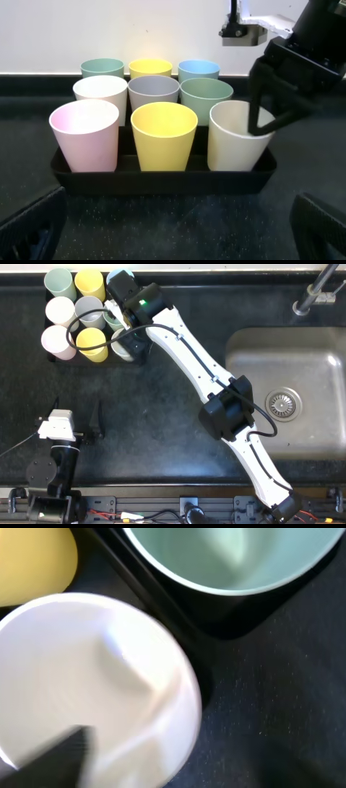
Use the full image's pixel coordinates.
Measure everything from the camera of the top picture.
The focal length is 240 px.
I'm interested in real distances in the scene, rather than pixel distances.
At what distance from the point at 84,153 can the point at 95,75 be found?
0.177 metres

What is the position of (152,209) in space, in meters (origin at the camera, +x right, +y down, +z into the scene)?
(-0.025, 0.094, 0.278)

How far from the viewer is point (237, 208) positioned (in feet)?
0.935

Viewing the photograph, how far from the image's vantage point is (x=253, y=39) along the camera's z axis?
0.829 ft

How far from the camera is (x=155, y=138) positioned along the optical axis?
0.251 m

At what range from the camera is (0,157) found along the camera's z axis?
1.129 feet

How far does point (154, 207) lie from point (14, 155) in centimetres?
23.7

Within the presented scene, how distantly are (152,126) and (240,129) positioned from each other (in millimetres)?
113

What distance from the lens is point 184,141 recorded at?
26.3cm

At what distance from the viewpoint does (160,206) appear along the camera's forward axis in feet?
0.926

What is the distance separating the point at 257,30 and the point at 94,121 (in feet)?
0.714

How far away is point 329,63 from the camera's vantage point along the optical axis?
20.0cm

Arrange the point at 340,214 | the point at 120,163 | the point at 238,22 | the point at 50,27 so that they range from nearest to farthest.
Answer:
the point at 340,214, the point at 238,22, the point at 120,163, the point at 50,27

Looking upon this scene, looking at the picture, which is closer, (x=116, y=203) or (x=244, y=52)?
(x=116, y=203)

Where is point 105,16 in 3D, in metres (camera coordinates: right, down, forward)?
(-0.137, -0.231, 0.475)

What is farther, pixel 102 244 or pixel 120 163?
pixel 120 163

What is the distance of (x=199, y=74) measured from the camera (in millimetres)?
403
